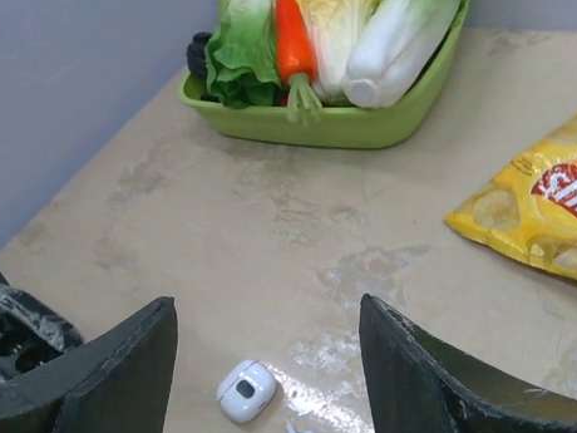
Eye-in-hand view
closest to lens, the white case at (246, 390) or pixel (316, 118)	white case at (246, 390)
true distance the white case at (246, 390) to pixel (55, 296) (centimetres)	32.8
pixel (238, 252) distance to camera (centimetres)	56.6
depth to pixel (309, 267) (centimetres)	52.1
